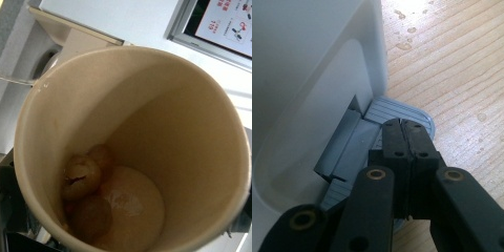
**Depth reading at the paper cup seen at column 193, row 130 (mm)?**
Roughly 97mm from the viewpoint.

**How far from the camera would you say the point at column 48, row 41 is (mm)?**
Approximately 1825mm.

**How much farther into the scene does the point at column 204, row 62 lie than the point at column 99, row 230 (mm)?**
I'd say 1297mm.

